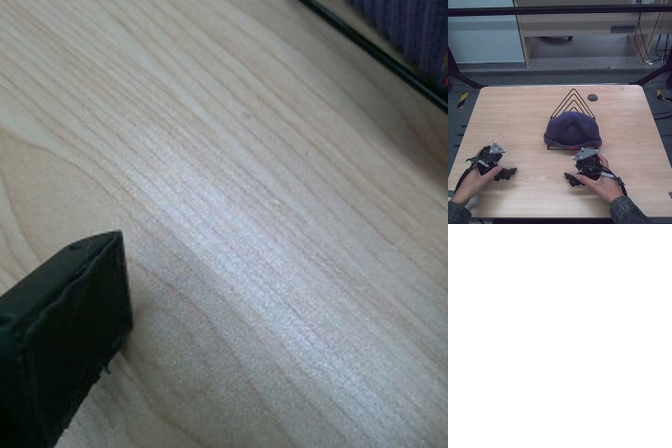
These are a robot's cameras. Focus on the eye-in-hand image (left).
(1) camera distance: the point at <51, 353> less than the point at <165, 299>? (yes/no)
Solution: yes
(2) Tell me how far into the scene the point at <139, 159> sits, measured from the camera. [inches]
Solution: 4.8 inches
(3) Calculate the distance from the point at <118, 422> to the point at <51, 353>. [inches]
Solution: 1.4 inches
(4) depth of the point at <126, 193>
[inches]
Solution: 4.7 inches
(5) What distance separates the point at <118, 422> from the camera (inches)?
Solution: 3.6 inches
